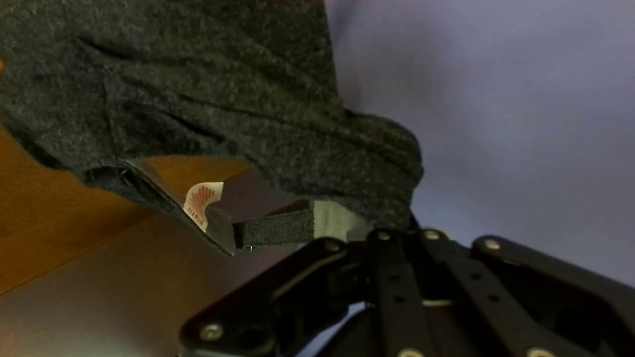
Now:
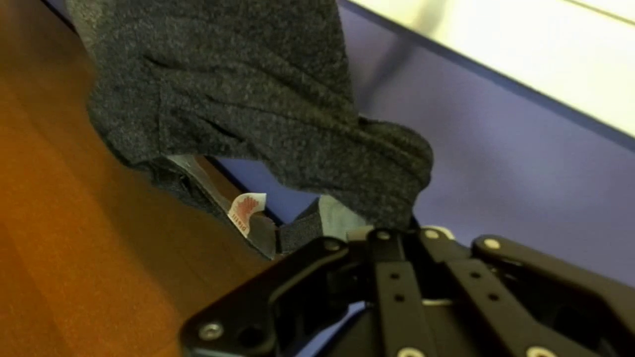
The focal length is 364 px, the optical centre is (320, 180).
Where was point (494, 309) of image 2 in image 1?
on the gripper
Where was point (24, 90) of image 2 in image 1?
out of view
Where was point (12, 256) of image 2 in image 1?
out of view
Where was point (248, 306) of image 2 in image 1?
on the gripper
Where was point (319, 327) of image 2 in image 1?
on the gripper
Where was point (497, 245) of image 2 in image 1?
on the gripper
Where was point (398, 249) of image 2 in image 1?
on the gripper
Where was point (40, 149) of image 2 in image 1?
out of view
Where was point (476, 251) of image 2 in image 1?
on the gripper
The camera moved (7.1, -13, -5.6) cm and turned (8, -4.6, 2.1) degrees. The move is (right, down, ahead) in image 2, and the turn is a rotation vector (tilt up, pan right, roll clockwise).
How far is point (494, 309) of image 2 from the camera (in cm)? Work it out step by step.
Match in image 1: it moves with the camera, so can't triangulate
Depth by eye ≈ 8.3 cm
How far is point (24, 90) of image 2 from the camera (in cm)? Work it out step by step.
Match in image 1: out of view, so can't triangulate
Depth by eye ≈ 61.6 cm
